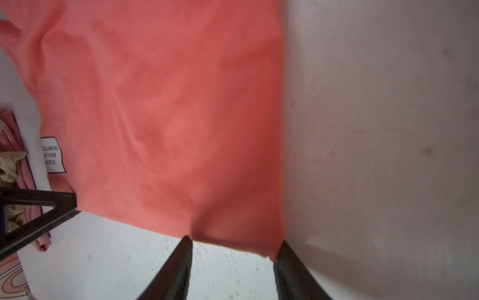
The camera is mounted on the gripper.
To put the white label where the coral cloth at (x=152, y=81) is, should it go right or left in the photo?
a: left b: right
Answer: b
Relative to the white label, is the coral cloth at (x=152, y=81) closer to or farther from the camera?
a: closer b: farther
Answer: a
The white label is the goal: which vertical direction on screen gets the coral cloth at (x=152, y=81) there?
a: up b: down
Answer: b
